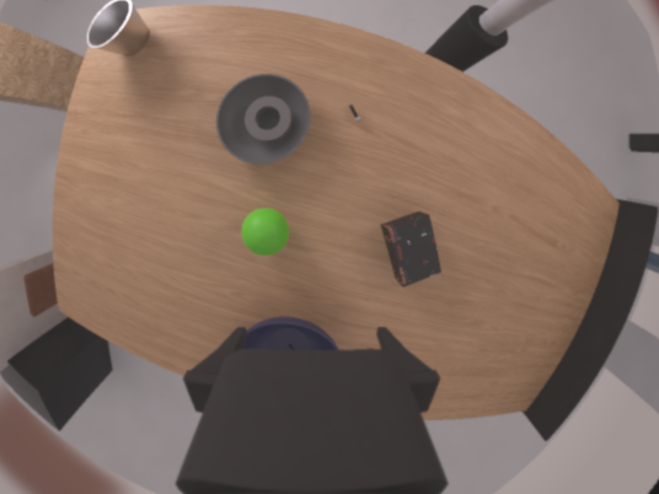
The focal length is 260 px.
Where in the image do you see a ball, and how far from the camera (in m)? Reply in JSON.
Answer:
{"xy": [264, 231], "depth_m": 0.296}

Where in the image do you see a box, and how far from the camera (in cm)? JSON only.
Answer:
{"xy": [412, 247], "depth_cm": 33.5}

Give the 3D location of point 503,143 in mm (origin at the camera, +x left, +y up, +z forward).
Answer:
(-290, 166, 345)

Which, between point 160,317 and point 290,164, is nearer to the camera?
point 290,164

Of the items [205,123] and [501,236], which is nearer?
[205,123]

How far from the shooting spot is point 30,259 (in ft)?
2.400

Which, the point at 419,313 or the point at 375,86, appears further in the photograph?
the point at 419,313

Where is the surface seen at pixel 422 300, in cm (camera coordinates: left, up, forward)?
(-15.0, -8.6, 40.0)

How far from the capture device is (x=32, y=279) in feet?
2.052

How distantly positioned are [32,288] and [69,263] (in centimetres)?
89.3

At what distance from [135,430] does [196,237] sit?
8.439ft

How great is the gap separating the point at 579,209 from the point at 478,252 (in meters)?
0.315

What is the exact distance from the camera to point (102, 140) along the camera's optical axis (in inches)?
11.62

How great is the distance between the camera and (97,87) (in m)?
0.267

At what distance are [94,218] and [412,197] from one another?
530 mm

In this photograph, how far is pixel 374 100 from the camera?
320mm

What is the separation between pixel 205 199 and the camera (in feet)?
1.108

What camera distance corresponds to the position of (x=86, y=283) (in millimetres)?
354

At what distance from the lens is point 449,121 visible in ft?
1.091

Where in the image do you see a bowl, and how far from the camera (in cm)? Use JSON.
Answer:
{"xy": [267, 119], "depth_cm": 31.4}

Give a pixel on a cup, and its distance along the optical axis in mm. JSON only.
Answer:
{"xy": [127, 37], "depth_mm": 211}
